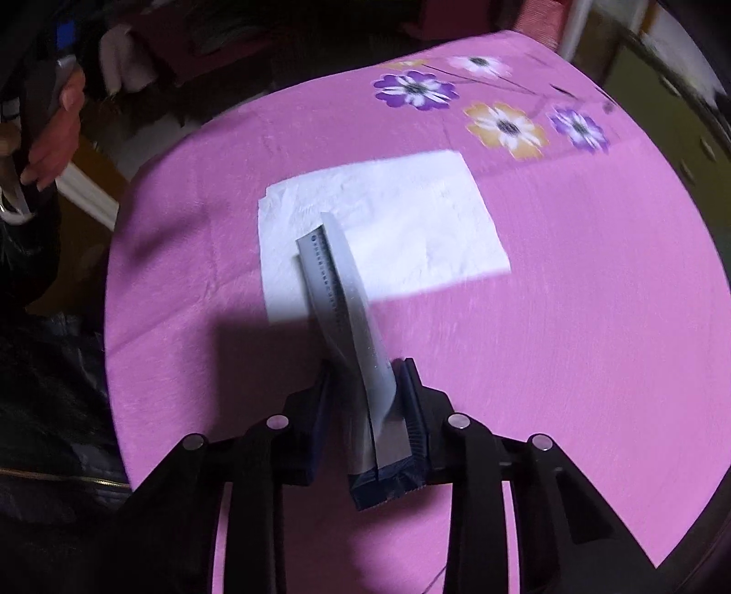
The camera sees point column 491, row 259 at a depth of 14.1 centimetres.
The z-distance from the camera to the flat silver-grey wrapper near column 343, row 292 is 12.2 centimetres.
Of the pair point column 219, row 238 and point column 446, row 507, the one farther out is point column 219, row 238.
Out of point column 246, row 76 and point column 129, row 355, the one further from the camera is point column 246, row 76.
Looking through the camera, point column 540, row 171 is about 15.6 centimetres away.
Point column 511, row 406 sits 12.0 centimetres from the camera.
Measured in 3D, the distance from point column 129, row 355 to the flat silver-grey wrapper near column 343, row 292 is 16.0 centimetres.
